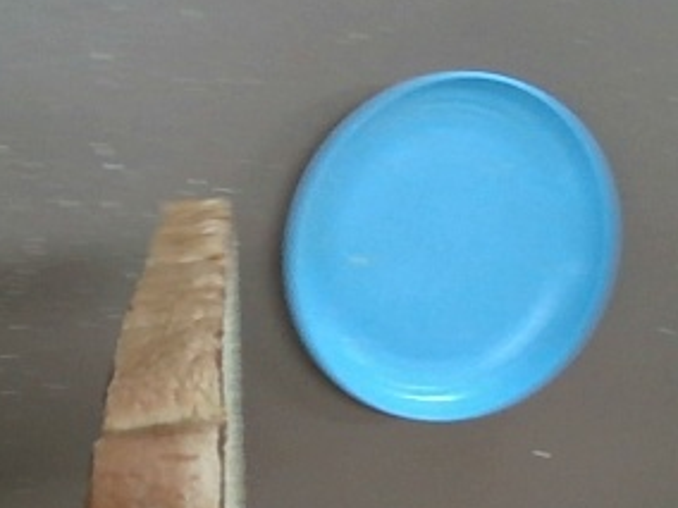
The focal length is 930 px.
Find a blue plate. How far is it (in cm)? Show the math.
Position in the image: (452, 230)
Opposite edges: (452, 72), (452, 418)
Size in pixels = 418 - 72 = 346 px
Physical size ≈ 19.7 cm
Depth = focal length * physical size / size in pixels = 930 * 19.7 / 346 = 53.0 cm
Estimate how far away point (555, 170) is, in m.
0.53
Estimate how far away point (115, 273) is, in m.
0.49
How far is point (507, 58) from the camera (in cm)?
52.6
